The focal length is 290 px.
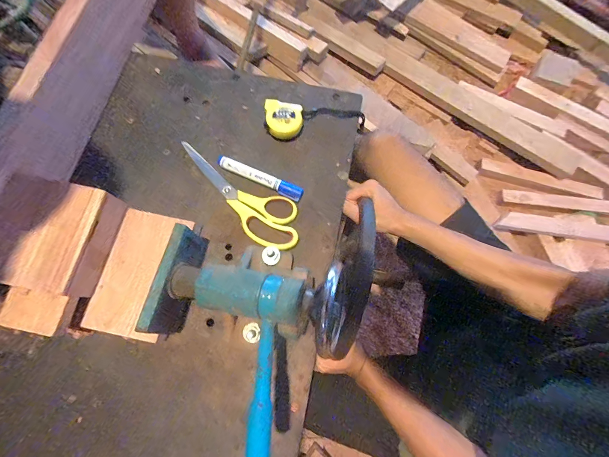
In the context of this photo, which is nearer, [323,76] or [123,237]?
[123,237]

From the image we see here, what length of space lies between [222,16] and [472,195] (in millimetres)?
1222

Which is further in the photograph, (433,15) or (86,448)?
(433,15)

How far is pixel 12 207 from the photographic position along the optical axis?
13.34 inches

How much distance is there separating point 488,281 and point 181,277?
0.42 m

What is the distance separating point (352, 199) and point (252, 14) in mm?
1091

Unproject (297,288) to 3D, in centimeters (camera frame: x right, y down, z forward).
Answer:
(-0.8, 6.3, 30.1)

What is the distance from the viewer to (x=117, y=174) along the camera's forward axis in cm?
43.4

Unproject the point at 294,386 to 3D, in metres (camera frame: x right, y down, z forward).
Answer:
(-0.012, 0.200, 0.362)

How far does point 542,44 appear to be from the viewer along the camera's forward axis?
1.24 metres

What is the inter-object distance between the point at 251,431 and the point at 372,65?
132.2cm

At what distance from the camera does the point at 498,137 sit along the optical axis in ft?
3.72

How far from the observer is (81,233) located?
33.9 centimetres

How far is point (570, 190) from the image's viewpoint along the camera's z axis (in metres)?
1.07

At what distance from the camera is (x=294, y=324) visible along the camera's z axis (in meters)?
0.29

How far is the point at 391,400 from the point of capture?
0.43 metres

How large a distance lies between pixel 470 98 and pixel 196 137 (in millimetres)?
1175

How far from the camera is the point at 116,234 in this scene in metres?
0.38

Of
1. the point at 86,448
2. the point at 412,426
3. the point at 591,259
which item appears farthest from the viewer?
the point at 591,259

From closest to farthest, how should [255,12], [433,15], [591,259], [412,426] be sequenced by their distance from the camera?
[412,426] → [591,259] → [255,12] → [433,15]

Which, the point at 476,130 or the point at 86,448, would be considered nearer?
the point at 86,448

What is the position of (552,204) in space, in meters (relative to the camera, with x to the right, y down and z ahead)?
(0.919, -0.088, 1.061)

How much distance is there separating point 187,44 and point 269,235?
1.06m
